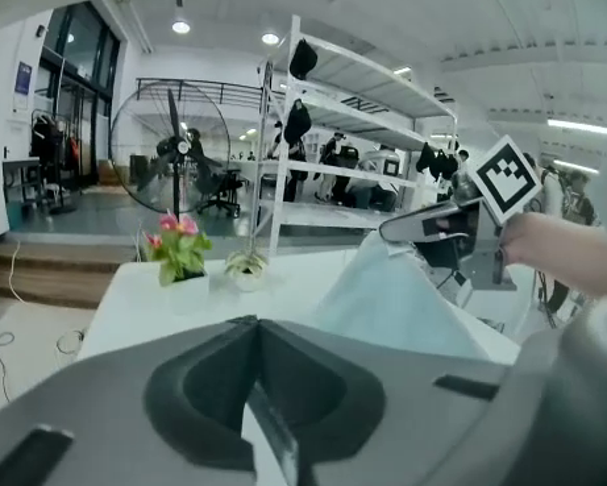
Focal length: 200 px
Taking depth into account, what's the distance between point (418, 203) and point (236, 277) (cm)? 273.6 centimetres
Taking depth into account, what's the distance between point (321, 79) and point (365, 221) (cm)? 134.7 centimetres
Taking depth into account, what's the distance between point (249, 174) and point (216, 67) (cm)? 576.8 centimetres
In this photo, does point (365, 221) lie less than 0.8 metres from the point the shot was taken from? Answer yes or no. no
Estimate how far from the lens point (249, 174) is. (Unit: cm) 211.4 centimetres
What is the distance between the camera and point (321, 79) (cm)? 152.0 centimetres
